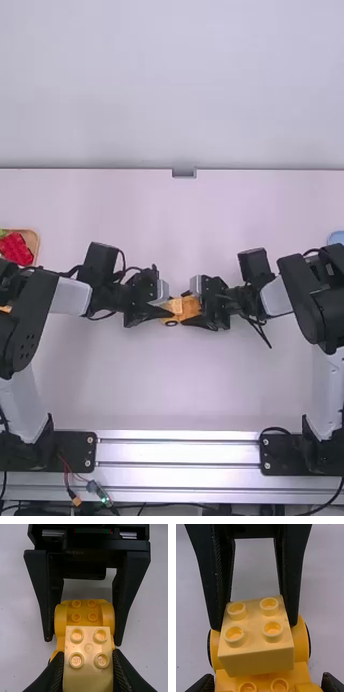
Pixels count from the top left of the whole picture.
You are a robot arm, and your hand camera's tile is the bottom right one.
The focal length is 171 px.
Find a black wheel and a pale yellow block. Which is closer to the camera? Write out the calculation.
Black wheel: pixel (309, 643), depth ≈ 10.5 cm
Pale yellow block: pixel (257, 663), depth ≈ 7.9 cm
Depths: 7.9 < 10.5
Closer: pale yellow block
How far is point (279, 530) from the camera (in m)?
0.113
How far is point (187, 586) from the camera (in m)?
0.172
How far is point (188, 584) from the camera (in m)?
0.175
